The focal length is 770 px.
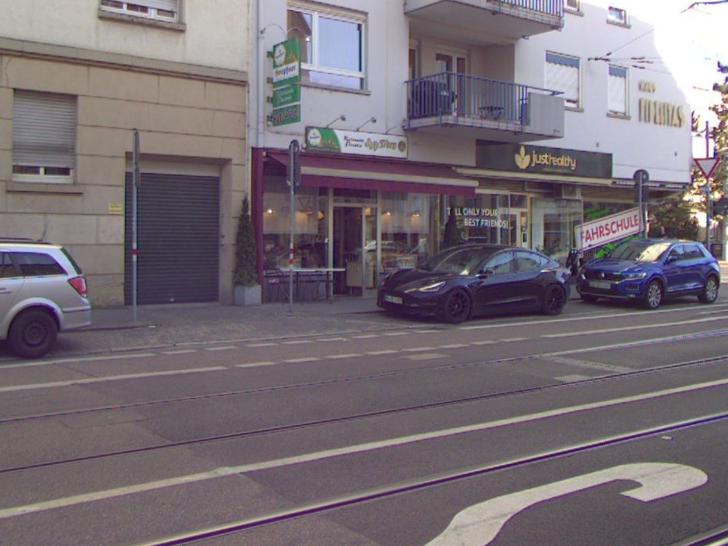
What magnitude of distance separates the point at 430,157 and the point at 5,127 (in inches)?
417

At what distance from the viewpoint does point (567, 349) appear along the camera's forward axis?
10281 millimetres

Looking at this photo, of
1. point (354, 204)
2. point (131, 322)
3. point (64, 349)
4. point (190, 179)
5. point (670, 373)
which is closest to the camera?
point (670, 373)

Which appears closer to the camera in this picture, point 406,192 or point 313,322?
point 313,322

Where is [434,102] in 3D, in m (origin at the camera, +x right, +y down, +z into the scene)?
(1.62, -3.81, 18.08)

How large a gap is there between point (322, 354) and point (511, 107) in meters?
14.1

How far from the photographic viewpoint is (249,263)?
16190 mm

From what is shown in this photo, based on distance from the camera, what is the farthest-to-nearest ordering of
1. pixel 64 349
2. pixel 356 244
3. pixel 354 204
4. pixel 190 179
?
pixel 354 204, pixel 356 244, pixel 190 179, pixel 64 349

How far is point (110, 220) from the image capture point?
14496 mm

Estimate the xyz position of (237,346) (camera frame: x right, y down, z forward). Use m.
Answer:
(-1.74, 0.97, 10.55)

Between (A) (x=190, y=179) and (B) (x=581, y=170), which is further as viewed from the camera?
(B) (x=581, y=170)

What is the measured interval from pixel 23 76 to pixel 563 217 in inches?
707

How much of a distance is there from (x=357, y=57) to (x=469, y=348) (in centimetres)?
1026

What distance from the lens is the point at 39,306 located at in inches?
395

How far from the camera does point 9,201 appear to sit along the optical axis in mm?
13235

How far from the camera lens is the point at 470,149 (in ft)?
68.3

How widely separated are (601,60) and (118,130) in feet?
52.2

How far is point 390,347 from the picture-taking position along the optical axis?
10.5m

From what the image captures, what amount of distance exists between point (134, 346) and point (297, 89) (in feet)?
27.2

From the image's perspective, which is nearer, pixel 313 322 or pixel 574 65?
pixel 313 322

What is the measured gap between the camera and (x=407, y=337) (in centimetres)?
1166

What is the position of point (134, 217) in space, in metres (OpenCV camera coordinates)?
(-4.61, -1.07, 15.18)

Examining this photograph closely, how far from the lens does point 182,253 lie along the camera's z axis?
15.9 metres
